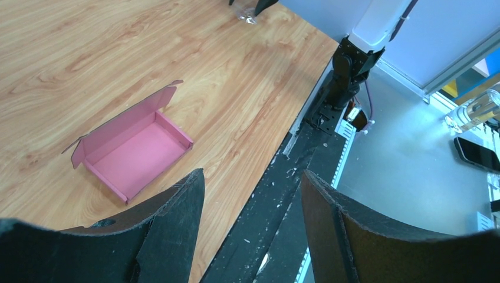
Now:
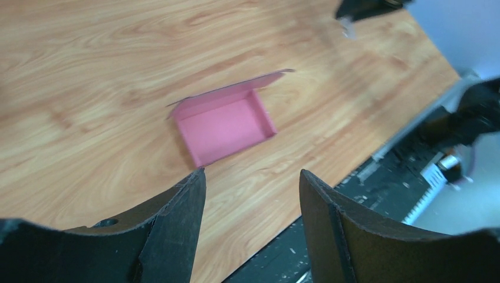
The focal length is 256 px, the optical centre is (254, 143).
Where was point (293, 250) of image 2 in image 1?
[247, 240]
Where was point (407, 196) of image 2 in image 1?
[329, 154]
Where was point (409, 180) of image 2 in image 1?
[326, 139]
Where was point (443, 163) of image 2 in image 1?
[349, 115]
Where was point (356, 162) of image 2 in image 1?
[277, 141]
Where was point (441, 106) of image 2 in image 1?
[330, 70]
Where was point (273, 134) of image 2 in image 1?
[192, 144]
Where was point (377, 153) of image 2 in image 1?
[292, 127]
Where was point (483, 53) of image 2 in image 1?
[347, 19]
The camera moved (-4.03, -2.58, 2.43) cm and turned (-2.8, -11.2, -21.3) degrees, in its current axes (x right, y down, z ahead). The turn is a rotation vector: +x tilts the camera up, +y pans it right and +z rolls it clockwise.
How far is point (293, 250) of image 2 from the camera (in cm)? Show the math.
Match in image 1: (247, 240)
Lens distortion: small
Without the rotation = (247, 240) rotated by (2.8, 11.2, 21.3) degrees = (264, 226)
Disparity in x = 264 − 293 = -29 px
Pixels from centre = 264 − 254 = 10 px
Depth = (focal length × move right − pixels from centre × move ahead) / disparity = (256 × (-4.03) − 10 × 2.43) / (-29) = (-1031.68 − 24.3) / (-29) = -1055.98 / (-29) = 36.4 cm
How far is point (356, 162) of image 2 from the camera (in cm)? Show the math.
Match in image 1: (277, 141)
Lens distortion: small
Without the rotation = (277, 141) rotated by (2.8, 11.2, 21.3) degrees = (329, 147)
Disparity in x = 329 − 356 = -27 px
Pixels from centre = 329 − 254 = 75 px
Depth = (focal length × move right − pixels from centre × move ahead) / disparity = (256 × (-4.03) − 75 × 2.43) / (-27) = (-1031.68 − 182.25) / (-27) = -1213.93 / (-27) = 45.0 cm
